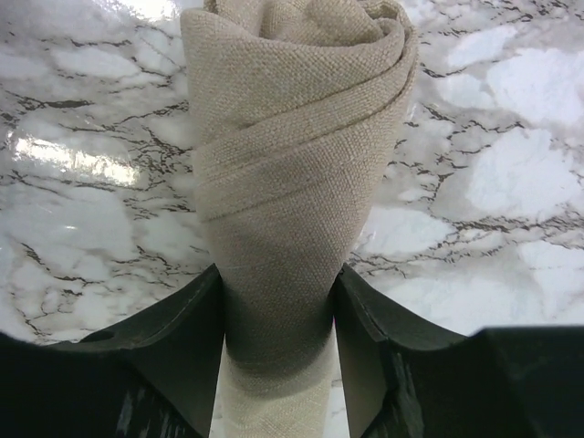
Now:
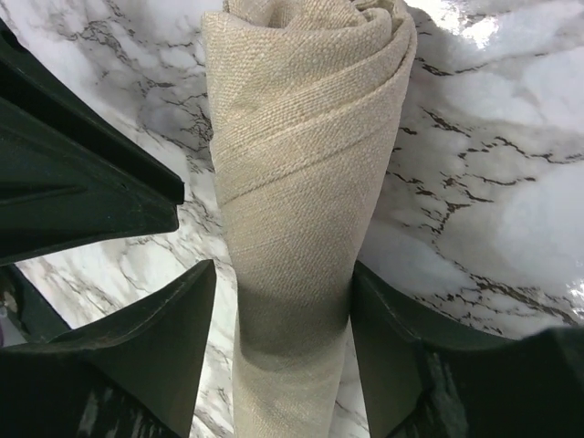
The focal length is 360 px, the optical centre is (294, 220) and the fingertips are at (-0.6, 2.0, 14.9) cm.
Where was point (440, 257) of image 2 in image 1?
[433, 218]
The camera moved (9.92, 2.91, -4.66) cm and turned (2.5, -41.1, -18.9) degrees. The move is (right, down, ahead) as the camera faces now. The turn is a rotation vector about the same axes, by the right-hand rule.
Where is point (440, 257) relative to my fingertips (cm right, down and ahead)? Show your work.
Match in image 1: (433, 218)
Lens distortion: small
With the camera's turn undone = (433, 218) rotated by (-2.5, 41.1, 18.9) degrees = (947, 403)
Parallax in x = 947 - 440 = 507 px
Pixels from centre = 947 - 294 = 653 px
Depth = (focal length · move right - pixels from centre · move ahead) / parallax = (360 · 9.92 - 653 · (-4.66)) / 507 = (3571.2 - (-3042.98)) / 507 = 6614.18 / 507 = 13.0 cm
Right of the camera = (x - centre x) · depth / focal length = (440 - 294) · 13.0 / 360 = 5.3 cm
Down from the camera = (y - centre y) · depth / focal length = (257 - 220) · 13.0 / 360 = 1.3 cm
From the fingertips = (right, down, depth) - fingertips = (5.3, 1.3, 13.0) - (-0.6, 2.0, 14.9) = (5.9, -0.7, -1.9) cm
Between the fingers? no
